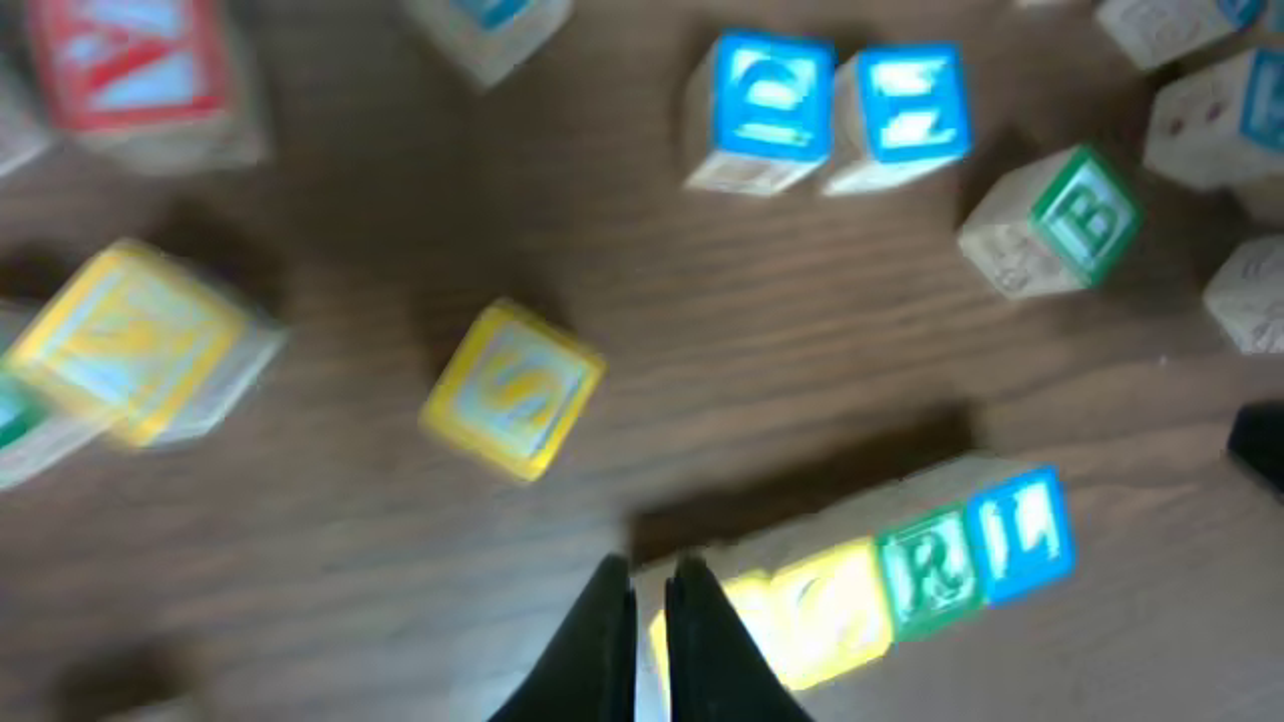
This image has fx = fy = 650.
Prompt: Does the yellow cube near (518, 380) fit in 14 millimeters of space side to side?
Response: Nope

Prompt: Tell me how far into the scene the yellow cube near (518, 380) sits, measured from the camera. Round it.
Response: Around 15 centimeters

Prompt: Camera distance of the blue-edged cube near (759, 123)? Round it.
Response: Around 16 centimeters

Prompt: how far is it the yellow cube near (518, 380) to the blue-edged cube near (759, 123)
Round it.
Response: Around 9 centimeters

